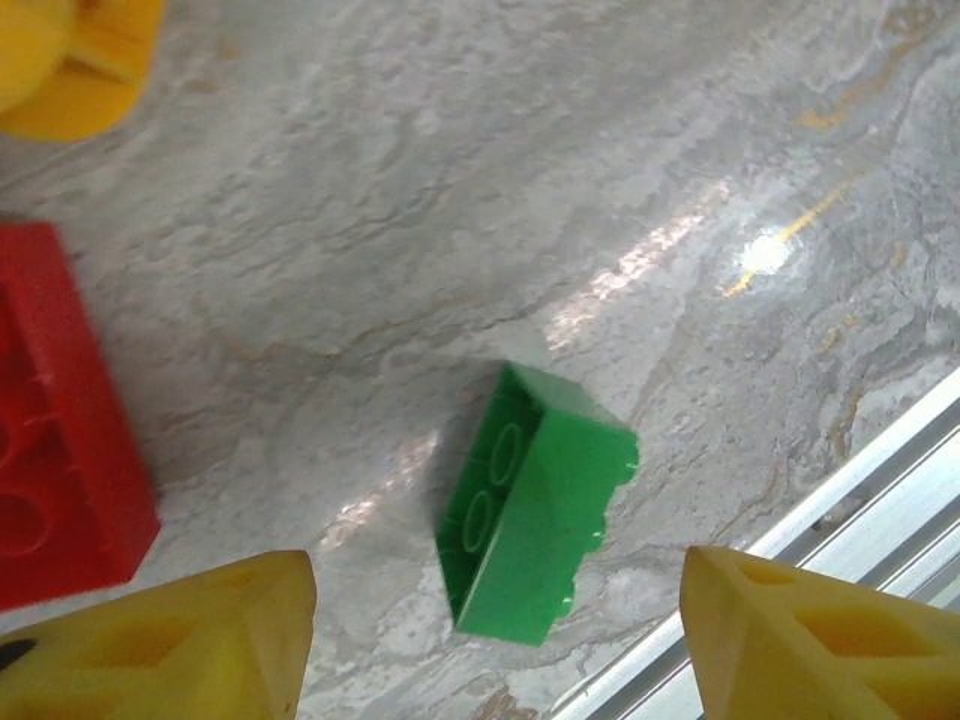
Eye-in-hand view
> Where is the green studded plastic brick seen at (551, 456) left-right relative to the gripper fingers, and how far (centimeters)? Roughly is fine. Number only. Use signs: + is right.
1
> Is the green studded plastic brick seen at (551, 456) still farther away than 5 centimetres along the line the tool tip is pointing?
no
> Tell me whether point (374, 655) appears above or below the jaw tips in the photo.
below
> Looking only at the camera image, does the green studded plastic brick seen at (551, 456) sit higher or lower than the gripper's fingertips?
higher
